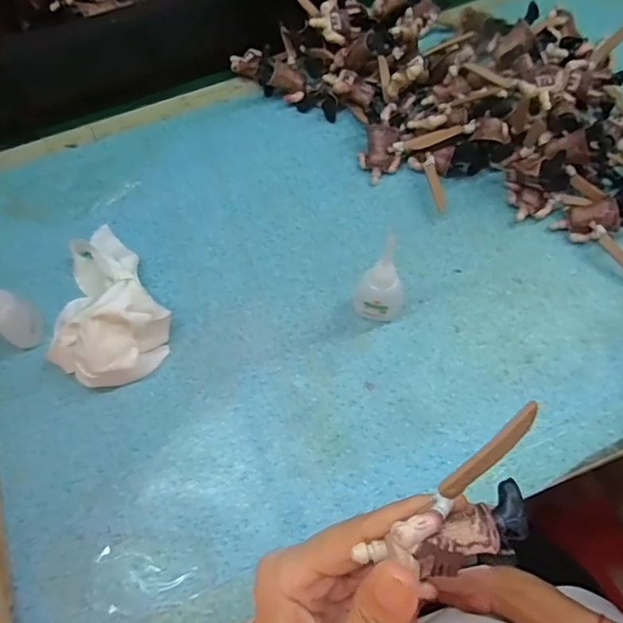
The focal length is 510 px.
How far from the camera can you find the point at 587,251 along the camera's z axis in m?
0.414

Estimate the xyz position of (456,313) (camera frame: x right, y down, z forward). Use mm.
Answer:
(112, 2, 397)

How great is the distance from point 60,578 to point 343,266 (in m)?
0.293

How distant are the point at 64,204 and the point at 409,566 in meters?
0.413

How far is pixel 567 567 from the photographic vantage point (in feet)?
1.522

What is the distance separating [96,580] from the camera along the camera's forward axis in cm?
32.8

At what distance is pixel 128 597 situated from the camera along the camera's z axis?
324mm

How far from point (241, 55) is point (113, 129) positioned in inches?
5.61

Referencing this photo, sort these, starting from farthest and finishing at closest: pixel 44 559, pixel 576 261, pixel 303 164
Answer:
pixel 303 164 > pixel 576 261 > pixel 44 559

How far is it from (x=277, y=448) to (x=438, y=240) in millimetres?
209

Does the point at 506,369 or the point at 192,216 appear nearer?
the point at 506,369

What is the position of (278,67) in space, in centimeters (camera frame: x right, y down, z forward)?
(-2.9, -21.8, 45.9)

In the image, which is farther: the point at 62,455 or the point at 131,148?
the point at 131,148

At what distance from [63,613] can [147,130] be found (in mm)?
391

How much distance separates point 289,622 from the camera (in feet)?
0.617

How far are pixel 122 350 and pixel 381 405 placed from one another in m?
0.186

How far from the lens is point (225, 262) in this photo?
41.8 cm

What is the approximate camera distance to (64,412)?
14.87 inches

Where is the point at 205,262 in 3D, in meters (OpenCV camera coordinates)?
(-0.087, -0.040, 0.419)

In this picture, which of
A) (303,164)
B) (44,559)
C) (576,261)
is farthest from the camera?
(303,164)

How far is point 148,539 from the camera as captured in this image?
1.108ft

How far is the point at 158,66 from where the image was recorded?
49.6 cm
